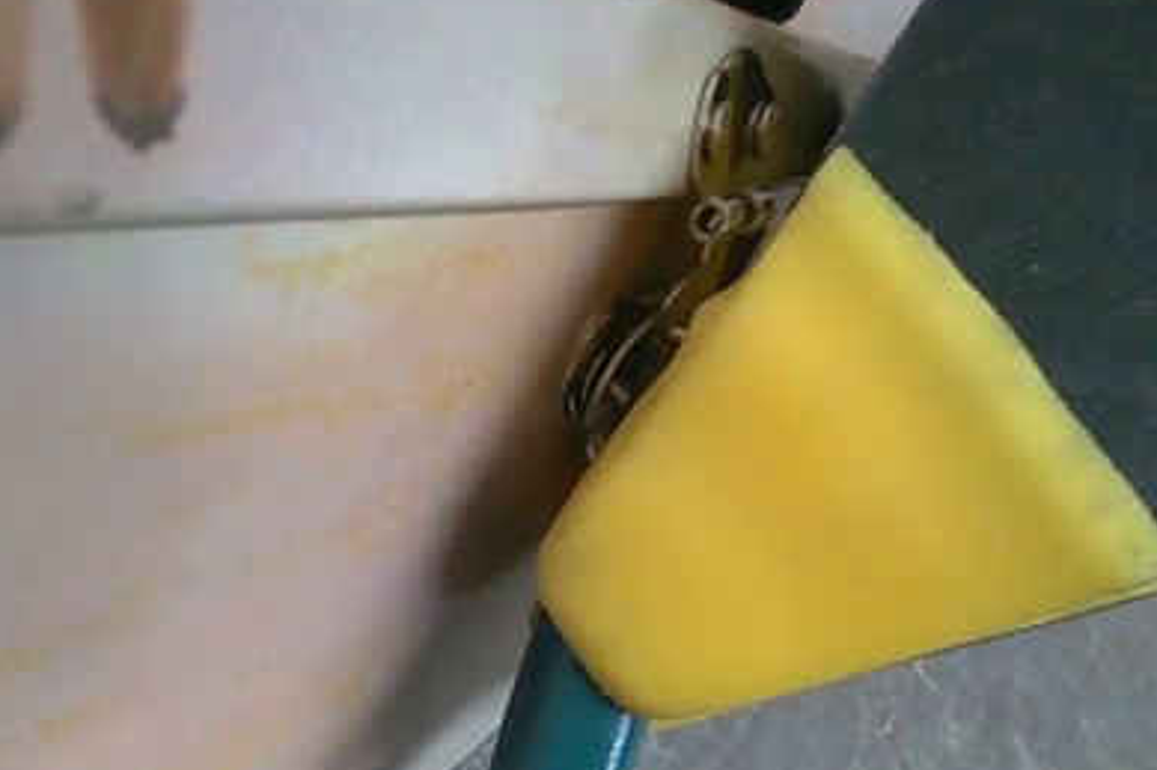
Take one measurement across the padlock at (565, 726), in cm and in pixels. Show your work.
Actual span ~ 1.1 cm
Edges: (506, 706), (639, 751)
Apparent span = sqrt((639 - 506)**2 + (751 - 706)**2) = 140 px
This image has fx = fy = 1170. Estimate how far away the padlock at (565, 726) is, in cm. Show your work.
Depth = focal length * actual span / apparent span = 1170 * 1.1 / 140 = 9.2 cm
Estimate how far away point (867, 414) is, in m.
0.08
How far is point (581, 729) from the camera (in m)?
0.09
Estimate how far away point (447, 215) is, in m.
0.06
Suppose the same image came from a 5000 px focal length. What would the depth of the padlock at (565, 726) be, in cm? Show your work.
Depth = focal length * actual span / apparent span = 5000 * 1.1 / 140 = 39.3 cm
